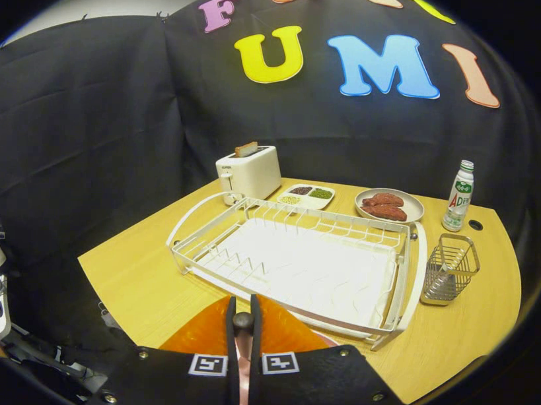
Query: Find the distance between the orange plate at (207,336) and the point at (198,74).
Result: 116.0 cm
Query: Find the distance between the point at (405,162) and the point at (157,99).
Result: 114.9 cm
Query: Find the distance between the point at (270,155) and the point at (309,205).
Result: 23.6 cm
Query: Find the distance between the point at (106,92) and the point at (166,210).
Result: 72.5 cm
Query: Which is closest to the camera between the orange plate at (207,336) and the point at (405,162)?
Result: the orange plate at (207,336)
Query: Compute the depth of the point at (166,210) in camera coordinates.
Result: 72.2 cm
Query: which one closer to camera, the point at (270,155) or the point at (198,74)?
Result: the point at (270,155)
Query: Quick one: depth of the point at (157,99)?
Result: 88.0 cm
